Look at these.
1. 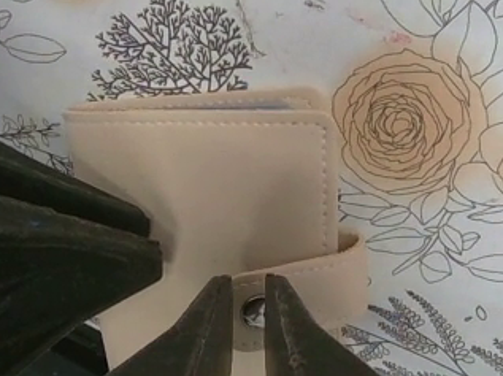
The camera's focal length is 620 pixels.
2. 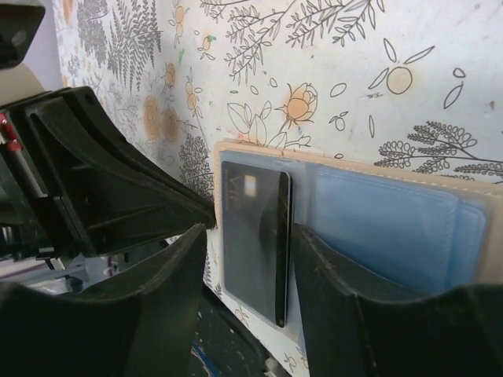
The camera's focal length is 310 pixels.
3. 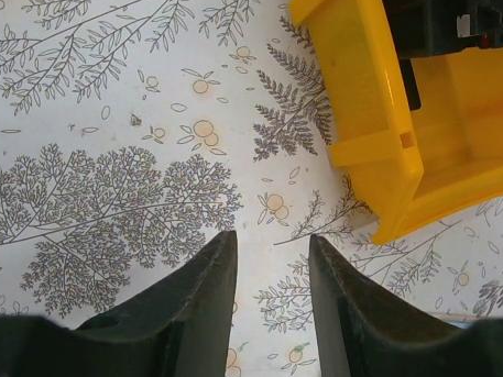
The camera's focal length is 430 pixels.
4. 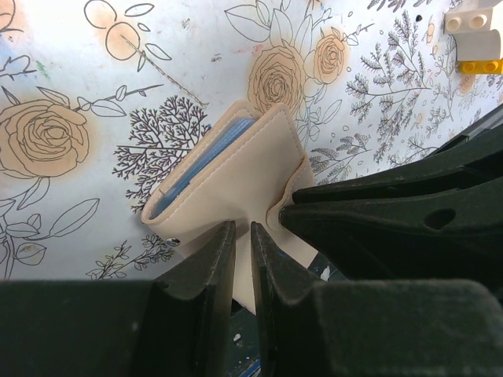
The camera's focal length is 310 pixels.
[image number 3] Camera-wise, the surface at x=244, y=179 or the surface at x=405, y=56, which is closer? surface at x=405, y=56
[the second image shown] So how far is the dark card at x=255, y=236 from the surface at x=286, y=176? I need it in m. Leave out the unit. 0.043
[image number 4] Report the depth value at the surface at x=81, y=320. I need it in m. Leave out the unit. 0.031
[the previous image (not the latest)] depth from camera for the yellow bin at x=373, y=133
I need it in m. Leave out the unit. 0.212
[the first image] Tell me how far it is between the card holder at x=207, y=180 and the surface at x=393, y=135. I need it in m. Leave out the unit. 0.052
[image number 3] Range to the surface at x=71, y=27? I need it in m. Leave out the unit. 0.232
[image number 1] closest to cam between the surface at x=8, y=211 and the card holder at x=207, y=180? surface at x=8, y=211
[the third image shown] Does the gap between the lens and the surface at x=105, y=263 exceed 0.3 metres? No.
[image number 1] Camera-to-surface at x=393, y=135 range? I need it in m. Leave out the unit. 0.168
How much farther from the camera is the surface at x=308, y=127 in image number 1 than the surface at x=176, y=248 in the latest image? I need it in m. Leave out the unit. 0.021
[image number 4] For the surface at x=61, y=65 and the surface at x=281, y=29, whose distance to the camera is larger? surface at x=281, y=29
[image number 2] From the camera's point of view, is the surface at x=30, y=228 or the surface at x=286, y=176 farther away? surface at x=30, y=228
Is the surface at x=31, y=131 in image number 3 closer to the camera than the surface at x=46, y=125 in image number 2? No.
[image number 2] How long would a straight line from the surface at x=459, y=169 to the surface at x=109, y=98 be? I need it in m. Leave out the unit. 0.386
